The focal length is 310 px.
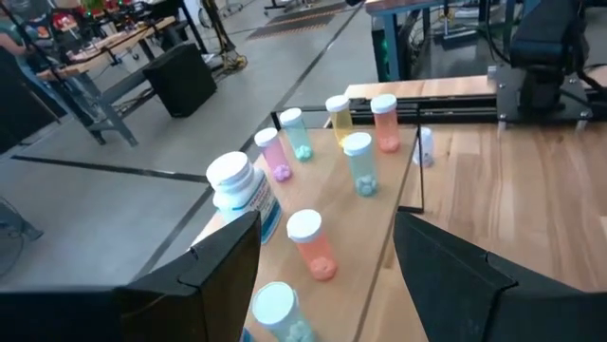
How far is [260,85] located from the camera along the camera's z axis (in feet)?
10.738

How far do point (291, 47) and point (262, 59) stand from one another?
40.4cm

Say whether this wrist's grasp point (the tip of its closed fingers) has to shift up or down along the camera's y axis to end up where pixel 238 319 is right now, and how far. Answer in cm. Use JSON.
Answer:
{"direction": "down", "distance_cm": 1.9}

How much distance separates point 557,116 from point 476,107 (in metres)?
0.125

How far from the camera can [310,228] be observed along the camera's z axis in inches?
8.54

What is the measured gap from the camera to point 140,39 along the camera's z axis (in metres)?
3.075

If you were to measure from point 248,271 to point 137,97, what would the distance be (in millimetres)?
3898

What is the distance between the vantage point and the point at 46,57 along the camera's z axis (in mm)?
2844

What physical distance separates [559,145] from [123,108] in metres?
3.676

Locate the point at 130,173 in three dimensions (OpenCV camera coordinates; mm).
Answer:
(-1513, -1, 2639)

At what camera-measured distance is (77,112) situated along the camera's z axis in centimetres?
308.5

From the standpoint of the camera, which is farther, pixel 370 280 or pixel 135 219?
pixel 135 219

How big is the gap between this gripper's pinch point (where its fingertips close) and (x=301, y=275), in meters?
0.166

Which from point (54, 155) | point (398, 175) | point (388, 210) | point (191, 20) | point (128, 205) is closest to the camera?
point (388, 210)

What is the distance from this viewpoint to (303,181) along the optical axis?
35.3cm

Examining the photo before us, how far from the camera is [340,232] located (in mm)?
283

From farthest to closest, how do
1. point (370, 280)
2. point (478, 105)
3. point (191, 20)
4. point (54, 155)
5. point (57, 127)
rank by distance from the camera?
point (57, 127) > point (191, 20) > point (54, 155) > point (478, 105) > point (370, 280)

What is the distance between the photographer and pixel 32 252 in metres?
2.145

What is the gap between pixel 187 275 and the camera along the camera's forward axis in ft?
0.203

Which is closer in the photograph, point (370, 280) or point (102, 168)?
point (370, 280)

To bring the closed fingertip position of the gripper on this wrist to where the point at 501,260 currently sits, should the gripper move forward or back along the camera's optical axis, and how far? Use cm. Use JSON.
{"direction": "back", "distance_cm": 3.9}

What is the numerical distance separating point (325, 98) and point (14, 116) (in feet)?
12.537

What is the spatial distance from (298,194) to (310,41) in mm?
3904

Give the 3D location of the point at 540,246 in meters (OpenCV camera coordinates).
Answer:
(0.283, 0.088, 0.366)

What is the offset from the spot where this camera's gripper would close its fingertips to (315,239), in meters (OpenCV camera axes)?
(-0.003, 0.028, 0.111)

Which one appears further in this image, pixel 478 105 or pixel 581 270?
pixel 478 105

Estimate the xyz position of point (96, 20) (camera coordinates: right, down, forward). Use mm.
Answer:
(-2181, -1594, 3166)
